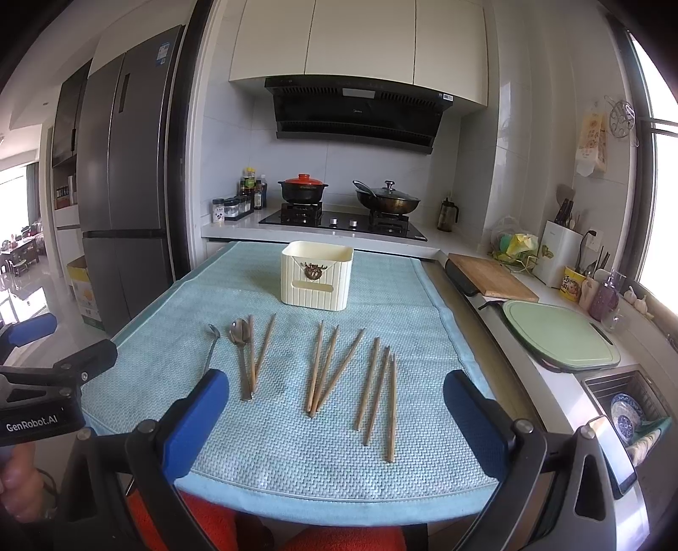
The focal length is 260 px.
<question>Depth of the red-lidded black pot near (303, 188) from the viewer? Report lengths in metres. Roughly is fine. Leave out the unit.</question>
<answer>1.16</answer>
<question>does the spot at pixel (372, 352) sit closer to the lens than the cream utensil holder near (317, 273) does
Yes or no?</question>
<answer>Yes</answer>
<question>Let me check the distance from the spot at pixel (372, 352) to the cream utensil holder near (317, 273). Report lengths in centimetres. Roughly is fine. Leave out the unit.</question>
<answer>21</answer>
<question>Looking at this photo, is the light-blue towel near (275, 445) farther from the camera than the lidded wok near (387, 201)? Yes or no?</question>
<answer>No</answer>
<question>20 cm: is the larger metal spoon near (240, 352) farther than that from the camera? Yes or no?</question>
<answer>Yes</answer>
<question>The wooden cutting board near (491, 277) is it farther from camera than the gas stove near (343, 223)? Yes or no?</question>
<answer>No</answer>
